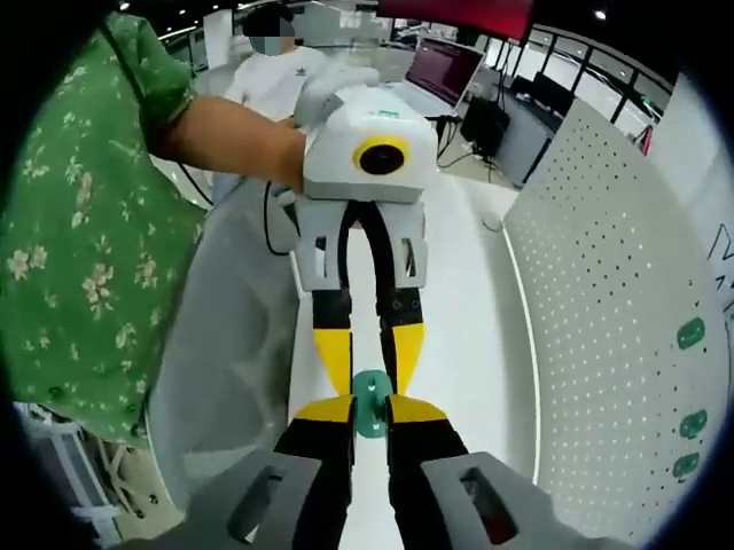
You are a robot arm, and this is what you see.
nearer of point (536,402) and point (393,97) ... Point (393,97).
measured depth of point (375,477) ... 26.4 cm.
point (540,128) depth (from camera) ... 133.2 cm.
